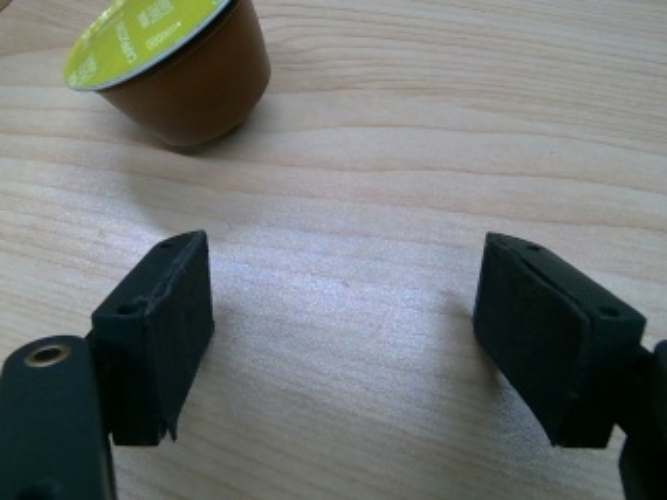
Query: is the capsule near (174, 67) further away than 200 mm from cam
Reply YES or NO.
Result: NO
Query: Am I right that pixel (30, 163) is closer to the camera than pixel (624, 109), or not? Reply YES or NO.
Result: YES
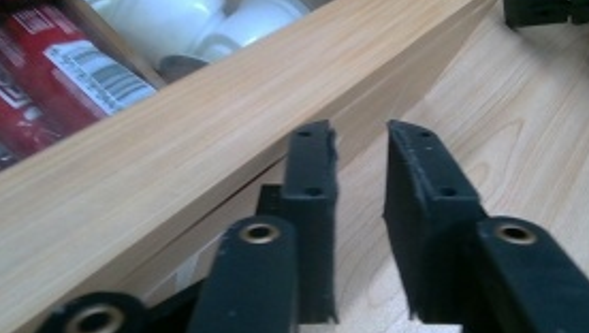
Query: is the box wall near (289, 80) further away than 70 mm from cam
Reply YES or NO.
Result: YES
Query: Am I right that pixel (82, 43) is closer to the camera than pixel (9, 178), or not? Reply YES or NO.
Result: NO
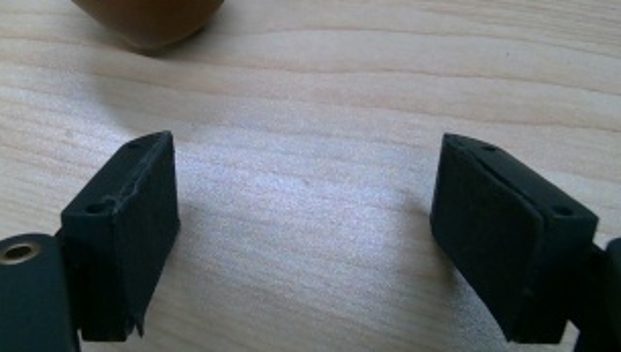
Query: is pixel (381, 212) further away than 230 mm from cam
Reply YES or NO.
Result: NO
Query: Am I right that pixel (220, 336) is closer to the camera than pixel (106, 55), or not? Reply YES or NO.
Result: YES
